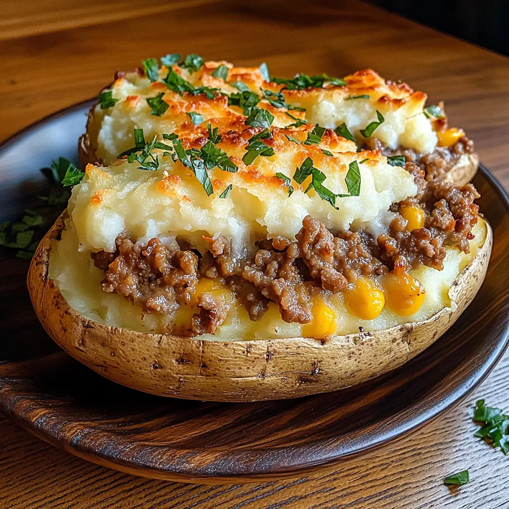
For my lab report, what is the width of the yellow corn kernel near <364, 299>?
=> 1.1 centimeters
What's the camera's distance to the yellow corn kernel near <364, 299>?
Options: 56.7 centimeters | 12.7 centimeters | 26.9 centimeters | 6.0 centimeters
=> 26.9 centimeters
